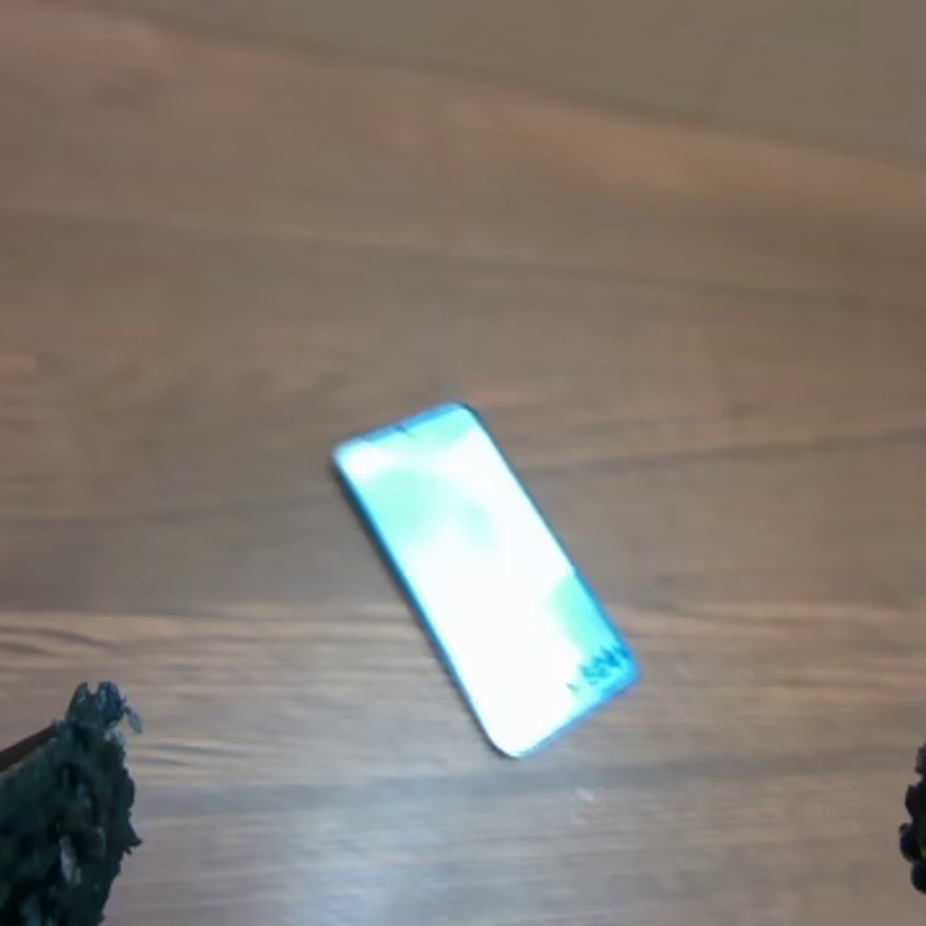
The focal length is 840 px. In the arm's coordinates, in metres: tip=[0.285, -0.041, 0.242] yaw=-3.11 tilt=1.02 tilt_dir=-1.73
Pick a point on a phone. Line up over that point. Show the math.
Phone: at (526, 639)
Where the gripper would land: (319, 896)
Error right in the image ≈ 0.074 m
Error up in the image ≈ 0.104 m
Image right, in the arm's axes = (cos(yaw), sin(yaw)) = (cos(-3.11), sin(-3.11)) = (-1.000, -0.032)
Image up, in the arm's axes = (-sin(yaw), cos(yaw)) = (0.032, -1.000)
Move = error right × image right + error up × image up = 0.074 × (-1.000, -0.032) + 0.104 × (0.032, -1.000) = (-0.071, -0.106) m
New position = tip + move = (0.285, -0.041) + (-0.071, -0.106) = (0.214, -0.147) m
Length of the move = √((-0.071)² + (-0.106)²) = 0.128 m
Lined up already (within 0.02 m)? 0.128 ≥ 0.02, so no
